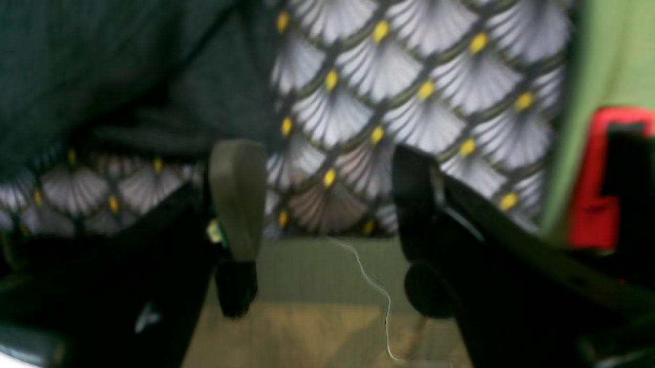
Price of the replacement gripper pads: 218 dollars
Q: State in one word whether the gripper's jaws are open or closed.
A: Open
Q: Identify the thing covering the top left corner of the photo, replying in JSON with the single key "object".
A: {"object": "dark cloth"}
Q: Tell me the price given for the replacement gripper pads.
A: The replacement gripper pads are priced at 218 dollars.
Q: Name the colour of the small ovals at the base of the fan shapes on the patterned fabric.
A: Yellow
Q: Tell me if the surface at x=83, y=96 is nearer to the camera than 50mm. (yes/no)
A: No
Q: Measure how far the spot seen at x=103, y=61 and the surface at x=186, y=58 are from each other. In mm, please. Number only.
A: 34
